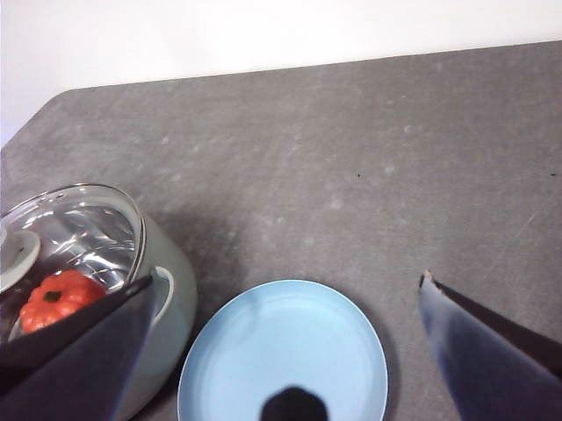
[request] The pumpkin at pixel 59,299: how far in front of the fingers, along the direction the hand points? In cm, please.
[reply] 21.4 cm.
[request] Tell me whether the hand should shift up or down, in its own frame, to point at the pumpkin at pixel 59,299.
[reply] Down.
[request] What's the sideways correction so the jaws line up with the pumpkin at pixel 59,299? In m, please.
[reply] Left: 0.222 m.
